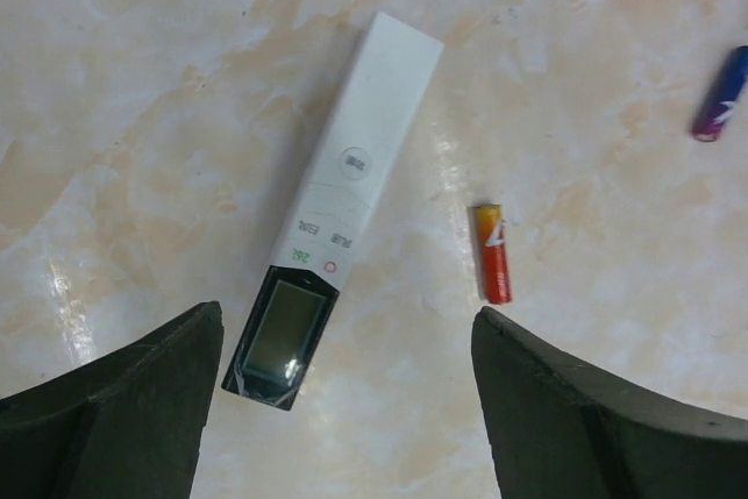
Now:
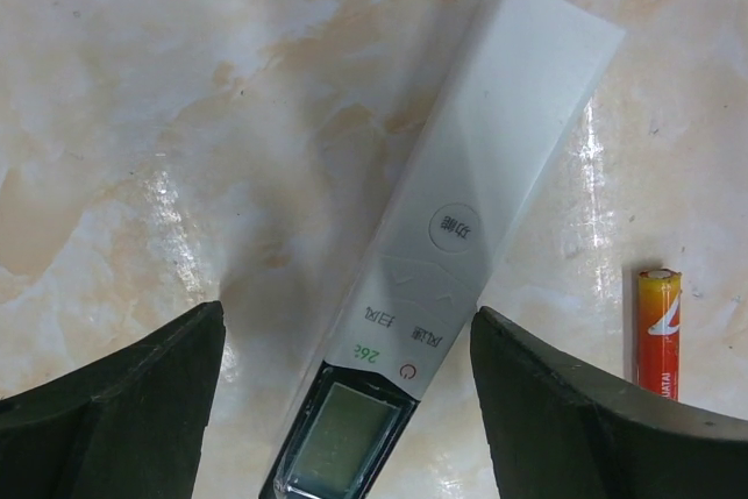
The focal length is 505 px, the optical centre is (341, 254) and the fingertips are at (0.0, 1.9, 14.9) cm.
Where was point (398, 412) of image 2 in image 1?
[324, 300]
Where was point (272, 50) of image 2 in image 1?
[225, 58]
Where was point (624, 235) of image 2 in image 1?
[464, 183]
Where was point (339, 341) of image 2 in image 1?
[281, 247]
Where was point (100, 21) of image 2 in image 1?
[98, 33]
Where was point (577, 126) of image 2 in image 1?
[427, 110]
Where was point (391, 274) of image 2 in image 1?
[315, 196]
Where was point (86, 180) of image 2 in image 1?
[79, 149]
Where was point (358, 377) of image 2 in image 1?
[296, 274]
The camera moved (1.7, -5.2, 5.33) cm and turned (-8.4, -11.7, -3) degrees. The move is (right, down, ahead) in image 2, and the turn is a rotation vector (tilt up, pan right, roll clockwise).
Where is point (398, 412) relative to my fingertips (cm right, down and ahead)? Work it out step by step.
Same point in image 1: (324, 300)
Lens distortion: small
With the camera's turn undone = (324, 300) rotated by (8.4, 11.7, 3) degrees = (428, 227)
Parallax in y = 227 - 412 = -185 px
Pixels from centre = 227 - 254 = -27 px
Depth = (focal length · move down - pixels from centre · move ahead) / parallax = (505 · (-5.2) - (-27) · 5.33) / (-185) = (-2626 - (-143.91)) / (-185) = -2482.09 / (-185) = 13.4 cm
Right of the camera = (x - centre x) · depth / focal length = (398 - 341) · 13.4 / 505 = 1.5 cm
Down from the camera = (y - centre y) · depth / focal length = (412 - 254) · 13.4 / 505 = 4.2 cm
From the fingertips = (right, down, depth) - fingertips = (1.5, 4.2, 13.4) - (0.0, 1.9, 14.9) = (1.5, 2.3, -1.5) cm
Between the fingers? maybe
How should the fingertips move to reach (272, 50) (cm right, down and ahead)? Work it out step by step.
Same point in image 1: (225, 58)
Lens distortion: small
With the camera's turn undone = (225, 58) rotated by (8.4, 11.7, 3) degrees = (339, -31)
Parallax in y = -31 - 50 = -81 px
Pixels from centre = -31 - 254 = -285 px
Depth = (focal length · move down - pixels from centre · move ahead) / parallax = (505 · (-5.2) - (-285) · 5.33) / (-81) = (-2626 - (-1519.05)) / (-81) = -1106.95 / (-81) = 13.7 cm
Right of the camera = (x - centre x) · depth / focal length = (272 - 341) · 13.7 / 505 = -1.9 cm
Down from the camera = (y - centre y) · depth / focal length = (50 - 254) · 13.7 / 505 = -5.5 cm
From the fingertips = (right, down, depth) - fingertips = (-1.9, -5.5, 13.7) - (0.0, 1.9, 14.9) = (-1.9, -7.4, -1.2) cm
Between the fingers? no
